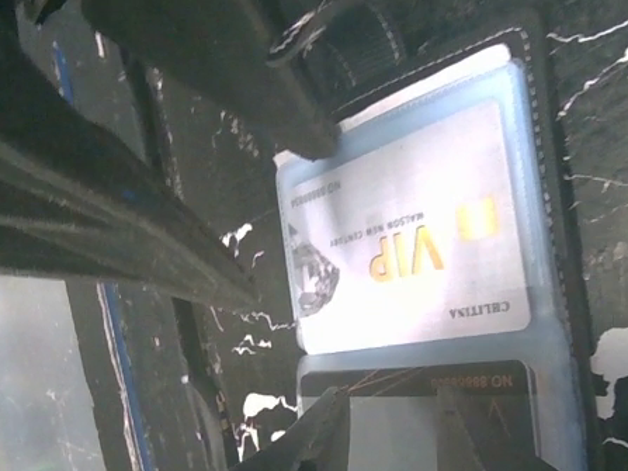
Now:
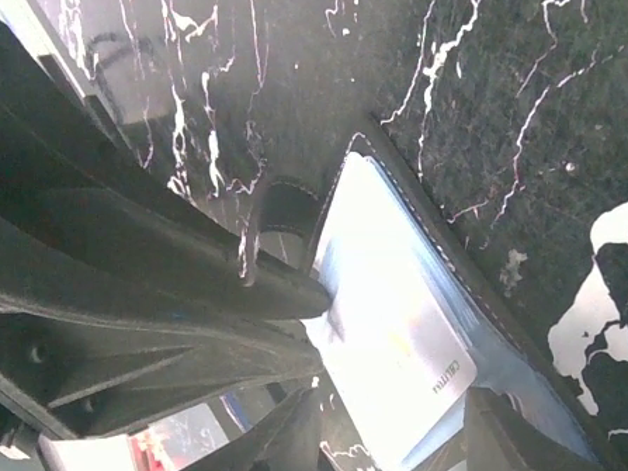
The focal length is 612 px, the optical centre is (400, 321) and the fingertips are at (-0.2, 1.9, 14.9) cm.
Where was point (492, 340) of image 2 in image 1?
[546, 306]
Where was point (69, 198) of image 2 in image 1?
out of view
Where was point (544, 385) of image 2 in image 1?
[571, 372]
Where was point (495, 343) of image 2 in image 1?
[547, 310]
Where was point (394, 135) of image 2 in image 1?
[557, 57]
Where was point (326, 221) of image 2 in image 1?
[406, 89]
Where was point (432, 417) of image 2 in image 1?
[422, 335]
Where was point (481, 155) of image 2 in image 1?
out of view
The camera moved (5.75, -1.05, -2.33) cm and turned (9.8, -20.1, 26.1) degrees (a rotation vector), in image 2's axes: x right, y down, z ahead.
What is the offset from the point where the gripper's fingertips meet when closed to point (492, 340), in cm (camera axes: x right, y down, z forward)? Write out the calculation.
Same point in image 1: (546, 306)
Lens distortion: small
Without the rotation = (546, 306) rotated by (-9.8, 20.1, -26.1) degrees = (796, 287)
Disparity in x = 796 − 492 = 304 px
Pixels from centre = 796 − 400 = 396 px
Depth = (focal length × move right − pixels from centre × move ahead) / disparity = (612 × 5.75 − 396 × (-2.33)) / 304 = (3519 − (-922.68)) / 304 = 4441.68 / 304 = 14.6 cm
Right of the camera = (x − centre x) × depth / focal length = (492 − 400) × 14.6 / 612 = 2.2 cm
Down from the camera = (y − centre y) × depth / focal length = (340 − 321) × 14.6 / 612 = 0.5 cm
Offset = (right, down, depth) − fingertips = (2.2, 0.5, 14.6) − (-0.2, 1.9, 14.9) = (2.4, -1.4, -0.3) cm
Between the fingers? maybe
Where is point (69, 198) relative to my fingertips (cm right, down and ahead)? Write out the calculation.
Same point in image 1: out of view, so can't triangulate
Depth by eye ≈ 15.9 cm
Right of the camera = (x − centre x) × depth / focal length = (69 − 400) × 15.9 / 612 = -8.6 cm
Down from the camera = (y − centre y) × depth / focal length = (198 − 321) × 15.9 / 612 = -3.2 cm
Offset = (right, down, depth) − fingertips = (-8.6, -3.2, 15.9) − (-0.2, 1.9, 14.9) = (-8.4, -5.1, 1.0) cm
Between the fingers? no
